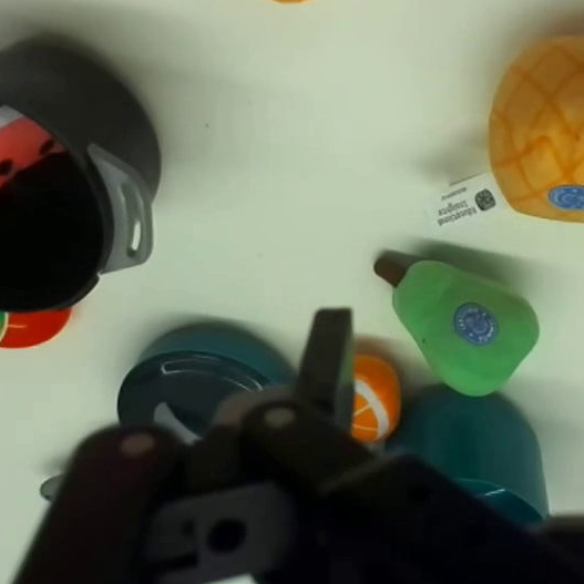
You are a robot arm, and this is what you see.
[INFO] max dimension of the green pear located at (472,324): 9.8 cm
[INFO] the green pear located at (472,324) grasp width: 5.1 cm
